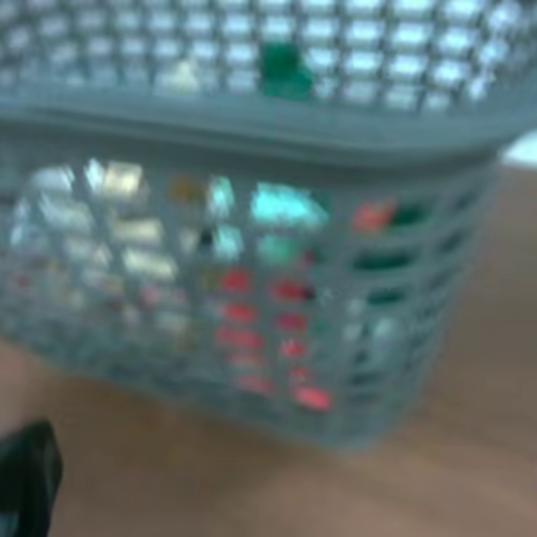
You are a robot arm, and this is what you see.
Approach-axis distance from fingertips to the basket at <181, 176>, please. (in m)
Approx. 0.102 m.
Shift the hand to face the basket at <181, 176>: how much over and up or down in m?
Left 0.045 m, then up 0.028 m.
